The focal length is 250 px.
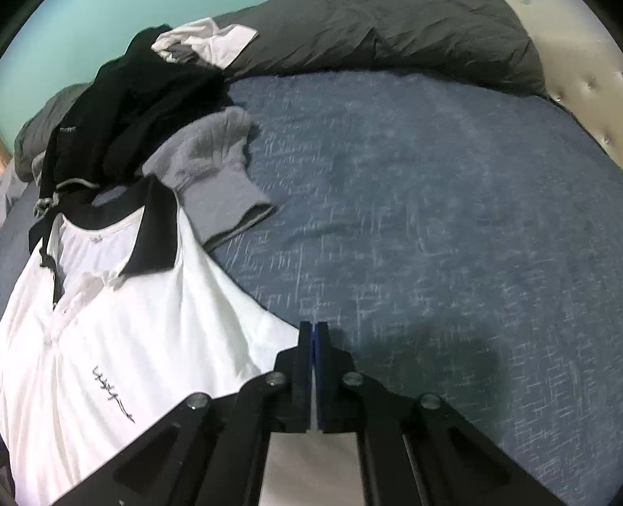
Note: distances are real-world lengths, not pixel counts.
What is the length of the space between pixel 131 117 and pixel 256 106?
0.19 meters

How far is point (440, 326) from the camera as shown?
128mm

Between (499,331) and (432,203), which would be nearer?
(499,331)

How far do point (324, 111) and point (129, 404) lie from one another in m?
0.37

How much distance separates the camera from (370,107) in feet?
0.98

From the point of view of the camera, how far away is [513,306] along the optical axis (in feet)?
0.41

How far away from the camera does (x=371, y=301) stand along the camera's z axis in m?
0.14

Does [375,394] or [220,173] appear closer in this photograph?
[375,394]

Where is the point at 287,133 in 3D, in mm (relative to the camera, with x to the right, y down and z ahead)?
(-29, -141, 270)

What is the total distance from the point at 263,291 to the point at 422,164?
0.19 meters

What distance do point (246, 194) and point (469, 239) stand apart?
181mm

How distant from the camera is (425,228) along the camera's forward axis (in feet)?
0.56

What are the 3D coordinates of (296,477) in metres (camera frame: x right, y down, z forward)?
(-0.008, 0.107, 0.083)

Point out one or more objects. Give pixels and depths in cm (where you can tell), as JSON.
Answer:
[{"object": "grey garment", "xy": [207, 170], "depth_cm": 21.6}, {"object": "dark grey duvet", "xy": [374, 28]}, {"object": "white polo shirt", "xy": [130, 332], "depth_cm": 13.5}]

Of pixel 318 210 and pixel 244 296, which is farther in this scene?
pixel 318 210

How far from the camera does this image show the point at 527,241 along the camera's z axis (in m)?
0.15

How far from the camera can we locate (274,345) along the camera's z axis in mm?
127

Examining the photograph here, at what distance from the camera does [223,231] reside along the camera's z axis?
18.4cm
